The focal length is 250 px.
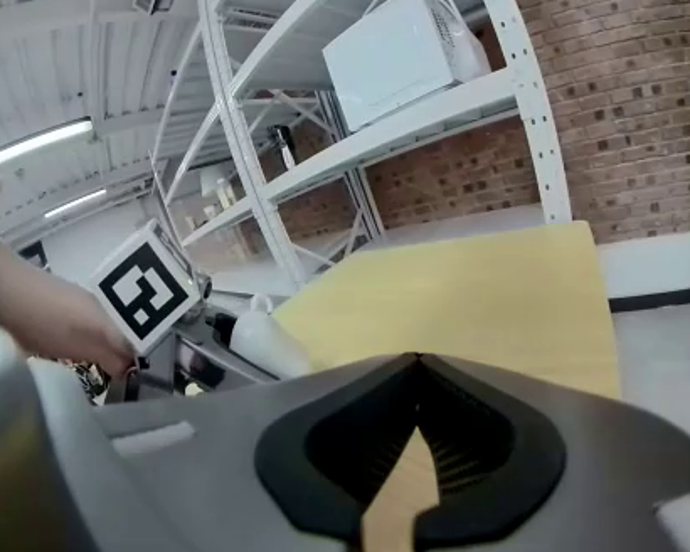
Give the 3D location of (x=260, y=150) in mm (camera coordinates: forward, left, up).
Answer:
(1803, 681, 903)

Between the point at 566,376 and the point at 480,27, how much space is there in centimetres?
116.8

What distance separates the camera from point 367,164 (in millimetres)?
1256

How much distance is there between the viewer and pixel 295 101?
1.074 m

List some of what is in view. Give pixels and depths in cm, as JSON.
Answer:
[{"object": "microwave", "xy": [392, 56], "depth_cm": 39.4}]

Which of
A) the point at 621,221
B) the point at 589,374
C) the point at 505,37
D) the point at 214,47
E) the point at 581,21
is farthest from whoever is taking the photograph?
the point at 214,47

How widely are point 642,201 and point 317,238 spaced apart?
1831 mm

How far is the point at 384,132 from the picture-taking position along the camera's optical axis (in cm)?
47.8

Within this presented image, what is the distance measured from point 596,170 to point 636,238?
0.351 metres

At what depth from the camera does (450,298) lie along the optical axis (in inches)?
13.00

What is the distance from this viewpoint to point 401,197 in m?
1.259

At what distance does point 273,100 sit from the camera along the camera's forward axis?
0.956 m

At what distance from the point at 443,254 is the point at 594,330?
32.0 cm

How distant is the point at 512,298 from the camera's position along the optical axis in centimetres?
25.9

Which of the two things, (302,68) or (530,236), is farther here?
(302,68)

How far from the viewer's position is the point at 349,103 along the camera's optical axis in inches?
20.61

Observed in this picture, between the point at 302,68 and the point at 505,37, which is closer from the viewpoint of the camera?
the point at 505,37

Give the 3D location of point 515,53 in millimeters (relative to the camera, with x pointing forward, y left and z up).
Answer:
(237, -246, 348)
